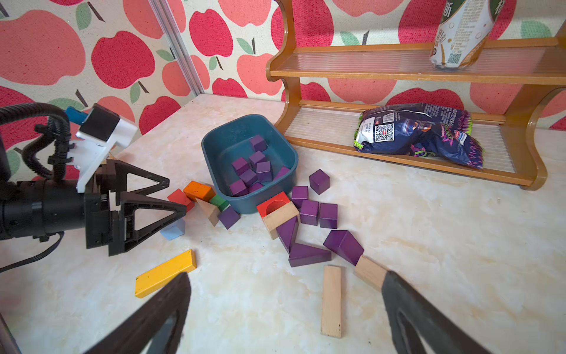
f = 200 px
Prompt: so where's the yellow bar relative to the camera? x, y, z please, in cm, axes x forward, y left, z up.
Response: (31.7, 20.8, -16.2)

